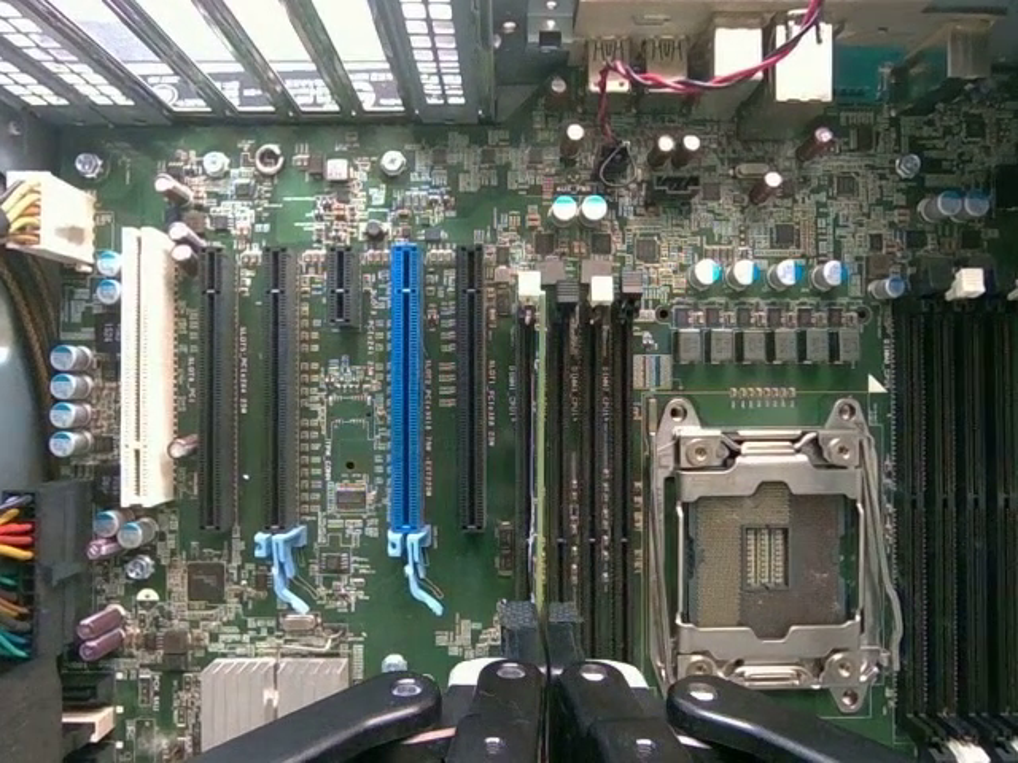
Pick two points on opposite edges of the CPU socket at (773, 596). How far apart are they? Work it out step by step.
Physical size ≈ 8.4 cm
Endpoints: (772, 688), (775, 429)
Size in the image = √((775 - 772)² + (688 - 429)²) = 259 px
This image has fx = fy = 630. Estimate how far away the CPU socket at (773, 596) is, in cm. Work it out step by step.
Distance = focal length · physical size / size in the image = 630 · 8.4 / 259 = 20.4 cm
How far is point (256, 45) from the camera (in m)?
0.163
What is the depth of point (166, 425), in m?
0.199
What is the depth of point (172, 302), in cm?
20.2
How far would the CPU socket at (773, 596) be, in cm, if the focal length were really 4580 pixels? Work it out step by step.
Distance = focal length · physical size / size in the image = 4580 · 8.4 / 259 = 148.5 cm
